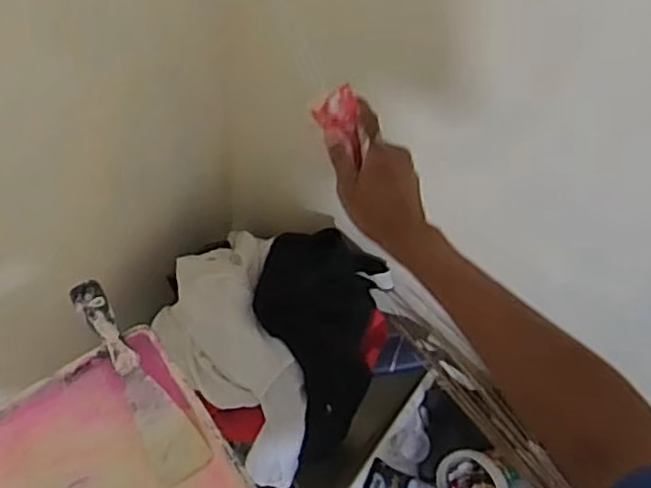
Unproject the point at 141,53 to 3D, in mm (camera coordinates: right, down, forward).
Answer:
(-267, -278, 943)

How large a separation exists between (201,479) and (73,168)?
619 mm

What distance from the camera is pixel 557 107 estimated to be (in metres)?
0.866

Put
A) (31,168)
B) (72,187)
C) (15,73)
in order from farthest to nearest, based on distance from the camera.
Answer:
(72,187) > (31,168) > (15,73)

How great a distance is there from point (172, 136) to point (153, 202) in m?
0.144

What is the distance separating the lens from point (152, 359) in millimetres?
615

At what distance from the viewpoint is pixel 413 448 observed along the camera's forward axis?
4.189 ft

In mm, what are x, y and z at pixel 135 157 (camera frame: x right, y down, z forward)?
(-327, -150, 1113)

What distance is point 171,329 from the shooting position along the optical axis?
1.208 metres

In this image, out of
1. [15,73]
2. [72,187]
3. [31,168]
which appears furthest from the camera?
[72,187]

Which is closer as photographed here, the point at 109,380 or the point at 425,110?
the point at 109,380

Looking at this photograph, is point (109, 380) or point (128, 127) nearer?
point (109, 380)

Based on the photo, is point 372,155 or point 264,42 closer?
point 372,155

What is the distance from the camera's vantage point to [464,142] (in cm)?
97.7

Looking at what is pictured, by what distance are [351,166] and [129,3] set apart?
439 millimetres

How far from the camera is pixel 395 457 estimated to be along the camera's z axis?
1.271 meters

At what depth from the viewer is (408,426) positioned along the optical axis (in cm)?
129.6

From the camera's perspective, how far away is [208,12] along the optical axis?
98.4 cm

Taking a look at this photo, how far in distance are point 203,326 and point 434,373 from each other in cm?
45.4

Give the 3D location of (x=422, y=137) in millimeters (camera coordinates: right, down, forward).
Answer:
(137, -155, 1009)

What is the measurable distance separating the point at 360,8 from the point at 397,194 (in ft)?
1.448

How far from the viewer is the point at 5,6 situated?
694mm

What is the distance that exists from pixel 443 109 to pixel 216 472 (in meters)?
0.602
